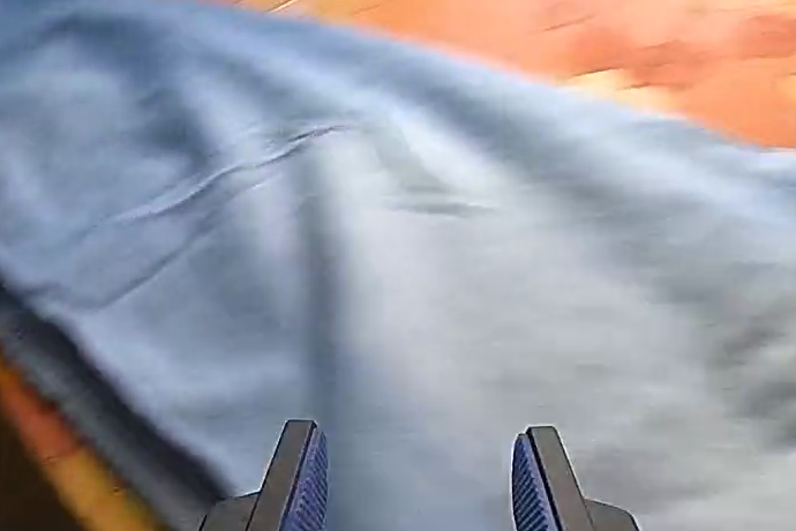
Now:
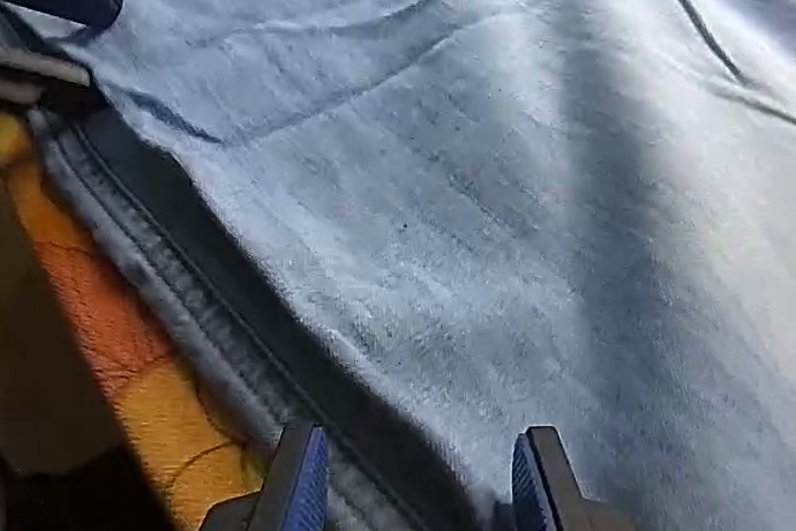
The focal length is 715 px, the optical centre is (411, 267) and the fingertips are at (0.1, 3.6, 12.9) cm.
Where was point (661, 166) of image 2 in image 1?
[352, 274]
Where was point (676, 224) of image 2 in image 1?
[361, 311]
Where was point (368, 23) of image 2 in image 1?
[178, 204]
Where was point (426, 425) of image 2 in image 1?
[219, 460]
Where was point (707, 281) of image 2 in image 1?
[380, 347]
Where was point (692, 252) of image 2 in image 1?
[371, 328]
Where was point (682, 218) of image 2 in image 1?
[365, 305]
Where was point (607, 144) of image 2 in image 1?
[320, 267]
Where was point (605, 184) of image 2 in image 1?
[319, 293]
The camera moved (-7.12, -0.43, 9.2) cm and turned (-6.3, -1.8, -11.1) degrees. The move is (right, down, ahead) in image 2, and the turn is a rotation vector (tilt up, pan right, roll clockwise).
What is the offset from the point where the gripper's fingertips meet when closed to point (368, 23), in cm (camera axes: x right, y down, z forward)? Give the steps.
Same point in image 1: (178, 204)
Lens distortion: too large to triangulate
Estimated depth ≈ 19.9 cm
Right of the camera ≈ -1.3 cm
Down from the camera ≈ -7.1 cm
Offset = (right, down, depth) − fingertips = (-1.3, -7.1, 19.9) − (0.1, 3.6, 12.9) = (-1.4, -10.7, 7.0) cm
Is that point where the fingertips would close? no
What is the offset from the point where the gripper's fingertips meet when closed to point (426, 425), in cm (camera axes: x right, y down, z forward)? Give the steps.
Same point in image 1: (219, 460)
Lens distortion: too large to triangulate
Estimated depth ≈ 12.8 cm
Right of the camera = (x − centre x) × depth / focal length = (426 − 411) × 12.8 / 715 = 0.3 cm
Down from the camera = (y − centre y) × depth / focal length = (425 − 267) × 12.8 / 715 = 2.8 cm
Offset = (right, down, depth) − fingertips = (0.3, 2.8, 12.8) − (0.1, 3.6, 12.9) = (0.2, -0.8, -0.1) cm
Is that point where the fingertips would close? yes
